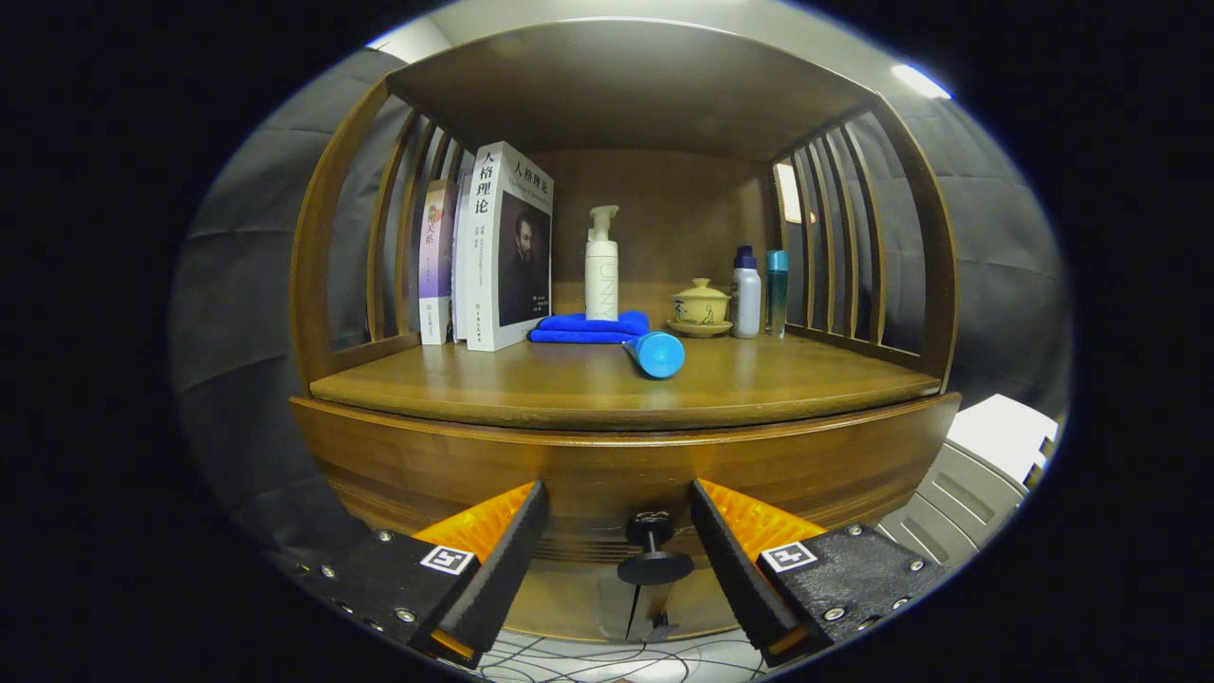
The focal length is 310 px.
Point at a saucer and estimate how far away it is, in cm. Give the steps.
Pixel: (697, 330)
Edges: (672, 328), (727, 330)
Size in pixels = sqrt((727 - 672)^2 + (330 - 328)^2) = 55 px
Physical size: about 6.9 cm
Depth = focal length * physical size / size in pixels = 310 * 6.9 / 55 = 38.9 cm
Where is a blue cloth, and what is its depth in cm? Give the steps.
Pixel: (562, 328)
Edges: (530, 332), (648, 325)
Size in pixels = sqrt((648 - 530)^2 + (332 - 325)^2) = 118 px
Physical size: about 13.4 cm
Depth = focal length * physical size / size in pixels = 310 * 13.4 / 118 = 35.2 cm
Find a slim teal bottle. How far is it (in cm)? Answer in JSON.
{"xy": [778, 259], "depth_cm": 36.7}
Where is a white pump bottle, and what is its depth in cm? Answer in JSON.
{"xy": [600, 248], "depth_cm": 36.0}
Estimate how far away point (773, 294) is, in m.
0.390
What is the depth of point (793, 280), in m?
0.425
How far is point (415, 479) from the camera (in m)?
0.139
